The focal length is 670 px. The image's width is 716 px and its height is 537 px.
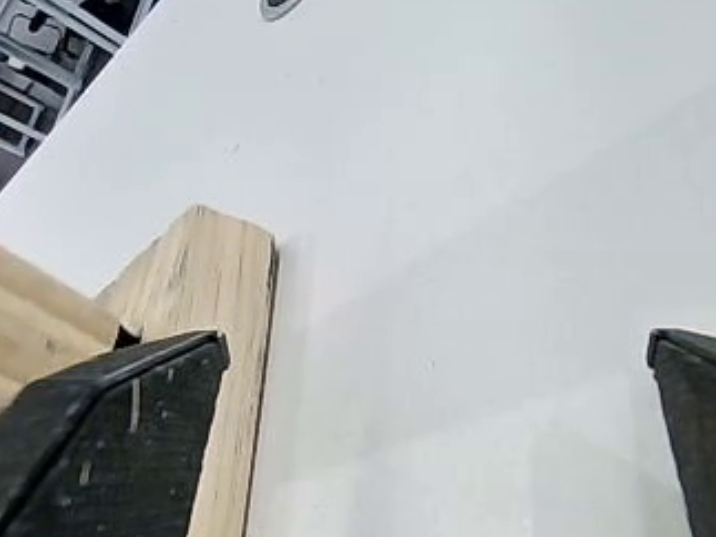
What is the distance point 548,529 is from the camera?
10.0 centimetres

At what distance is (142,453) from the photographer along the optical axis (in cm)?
7.9

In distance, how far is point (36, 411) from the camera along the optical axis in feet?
0.232

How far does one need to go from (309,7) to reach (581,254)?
0.621ft

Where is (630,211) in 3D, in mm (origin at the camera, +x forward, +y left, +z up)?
(113, -47, 10)

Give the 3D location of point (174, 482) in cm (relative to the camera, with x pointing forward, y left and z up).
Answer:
(8.7, 2.3, -2.7)

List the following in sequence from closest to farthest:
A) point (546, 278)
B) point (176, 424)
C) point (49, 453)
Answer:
1. point (49, 453)
2. point (176, 424)
3. point (546, 278)

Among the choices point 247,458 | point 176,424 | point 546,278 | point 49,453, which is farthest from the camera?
point 247,458

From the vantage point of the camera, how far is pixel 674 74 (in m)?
0.118

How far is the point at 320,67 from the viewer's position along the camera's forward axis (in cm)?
24.0

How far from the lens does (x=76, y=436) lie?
0.220ft

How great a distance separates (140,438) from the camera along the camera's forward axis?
0.079 m

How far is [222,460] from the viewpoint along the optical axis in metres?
0.165

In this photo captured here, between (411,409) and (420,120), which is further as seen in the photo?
(420,120)

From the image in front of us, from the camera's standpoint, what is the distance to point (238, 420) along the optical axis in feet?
0.565

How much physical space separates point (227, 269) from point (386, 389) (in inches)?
2.75

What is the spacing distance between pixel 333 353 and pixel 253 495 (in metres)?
0.039

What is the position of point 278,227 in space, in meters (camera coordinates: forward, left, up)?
(0.214, 0.024, 0.012)

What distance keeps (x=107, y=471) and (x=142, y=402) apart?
10 millimetres

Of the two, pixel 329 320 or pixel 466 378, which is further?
pixel 329 320

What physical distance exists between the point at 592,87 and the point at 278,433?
0.107 m

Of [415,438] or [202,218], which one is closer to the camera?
[415,438]
